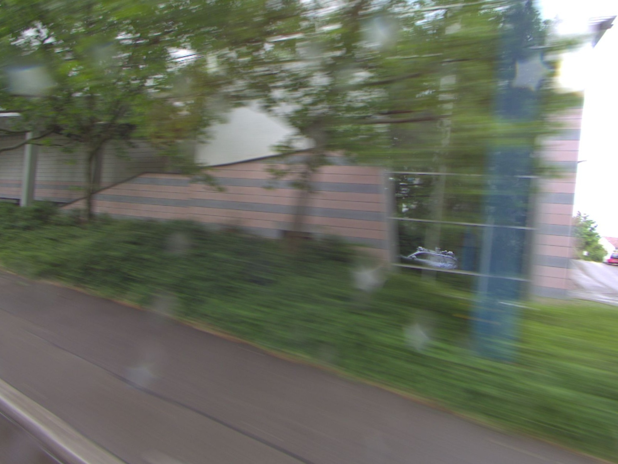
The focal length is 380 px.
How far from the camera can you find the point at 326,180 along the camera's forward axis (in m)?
11.6

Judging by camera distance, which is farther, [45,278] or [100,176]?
[100,176]

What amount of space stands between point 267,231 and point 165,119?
7.52 m

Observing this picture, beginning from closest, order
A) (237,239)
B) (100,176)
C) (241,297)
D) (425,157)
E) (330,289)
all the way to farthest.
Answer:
(425,157), (330,289), (241,297), (237,239), (100,176)

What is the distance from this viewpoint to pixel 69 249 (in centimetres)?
698

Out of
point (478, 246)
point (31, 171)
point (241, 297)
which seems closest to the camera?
point (241, 297)

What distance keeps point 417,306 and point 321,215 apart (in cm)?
672

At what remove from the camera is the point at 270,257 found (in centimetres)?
629

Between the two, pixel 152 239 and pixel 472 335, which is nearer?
pixel 472 335

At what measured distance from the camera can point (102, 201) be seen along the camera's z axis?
15.8m

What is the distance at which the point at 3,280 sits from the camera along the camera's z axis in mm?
6479

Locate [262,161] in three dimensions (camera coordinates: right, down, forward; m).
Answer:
(-1.52, -2.17, 12.32)

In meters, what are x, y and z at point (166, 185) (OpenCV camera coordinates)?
(-5.51, -1.75, 14.65)

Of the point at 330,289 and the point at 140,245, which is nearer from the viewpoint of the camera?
the point at 330,289

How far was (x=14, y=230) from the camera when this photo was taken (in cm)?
888

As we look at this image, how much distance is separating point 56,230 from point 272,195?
5.93m

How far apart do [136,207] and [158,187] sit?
1.27 metres

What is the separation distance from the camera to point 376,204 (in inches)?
435

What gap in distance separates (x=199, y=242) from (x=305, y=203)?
1.86 m

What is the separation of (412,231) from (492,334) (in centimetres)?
731

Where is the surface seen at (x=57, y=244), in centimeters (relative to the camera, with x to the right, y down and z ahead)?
(-536, 26, 797)

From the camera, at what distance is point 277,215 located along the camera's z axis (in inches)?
474

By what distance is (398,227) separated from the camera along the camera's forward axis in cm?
1141
